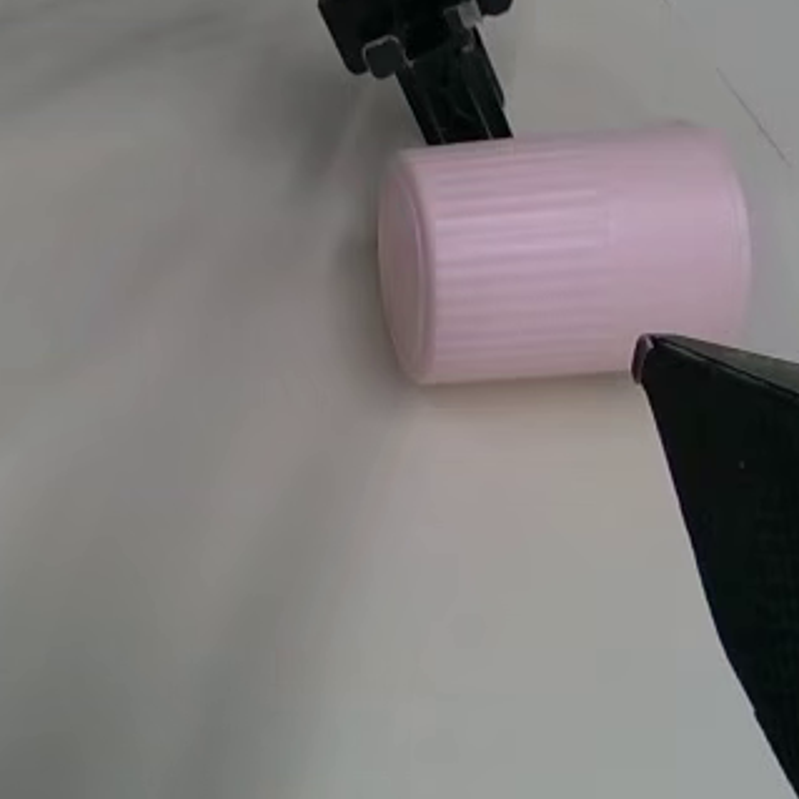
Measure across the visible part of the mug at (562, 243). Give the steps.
True size ≈ 6.9 cm
Opposite edges: (554, 139), (574, 373)
Apparent size = √((574 − 554)² + (373 − 139)²) = 235 px
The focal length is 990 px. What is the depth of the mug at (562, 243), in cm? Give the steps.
Depth = focal length × true size ÷ apparent size = 990 × 6.9 ÷ 235 = 29.1 cm
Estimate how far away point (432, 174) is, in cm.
28.4
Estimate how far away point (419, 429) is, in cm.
31.3
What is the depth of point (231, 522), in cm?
29.2
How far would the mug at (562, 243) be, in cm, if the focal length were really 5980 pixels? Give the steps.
Depth = focal length × true size ÷ apparent size = 5980 × 6.9 ÷ 235 = 175.6 cm
